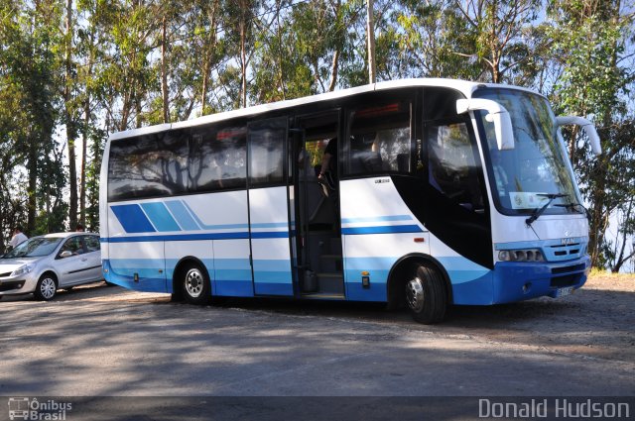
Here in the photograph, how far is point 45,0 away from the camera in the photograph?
31.0 meters

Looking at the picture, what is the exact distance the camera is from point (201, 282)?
12.4 m

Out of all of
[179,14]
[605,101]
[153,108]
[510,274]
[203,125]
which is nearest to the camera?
[510,274]

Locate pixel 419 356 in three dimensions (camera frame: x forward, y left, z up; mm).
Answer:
(7191, -1051, -1508)

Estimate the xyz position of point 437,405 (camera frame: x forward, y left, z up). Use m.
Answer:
(5.40, -0.93, -1.52)

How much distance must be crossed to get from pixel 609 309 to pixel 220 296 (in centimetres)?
660

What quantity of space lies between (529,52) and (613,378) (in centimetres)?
2205

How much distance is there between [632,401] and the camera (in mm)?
5324

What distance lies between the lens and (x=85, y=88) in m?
29.2

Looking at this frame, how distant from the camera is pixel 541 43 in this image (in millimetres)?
25438

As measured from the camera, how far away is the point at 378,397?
569 cm

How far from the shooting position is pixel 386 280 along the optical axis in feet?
31.4

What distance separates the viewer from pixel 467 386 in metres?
5.89

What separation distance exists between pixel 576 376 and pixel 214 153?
755 centimetres

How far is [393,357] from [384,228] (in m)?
2.68

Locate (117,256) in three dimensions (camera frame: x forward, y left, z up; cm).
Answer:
(1384, 398, -91)

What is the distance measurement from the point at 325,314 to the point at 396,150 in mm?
3141

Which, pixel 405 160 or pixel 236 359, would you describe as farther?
pixel 405 160

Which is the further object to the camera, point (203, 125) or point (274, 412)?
point (203, 125)

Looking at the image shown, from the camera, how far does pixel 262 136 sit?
11.3 m

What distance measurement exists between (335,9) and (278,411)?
2526 centimetres

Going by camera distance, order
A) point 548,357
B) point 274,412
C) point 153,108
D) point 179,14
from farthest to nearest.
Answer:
point 153,108 > point 179,14 > point 548,357 > point 274,412
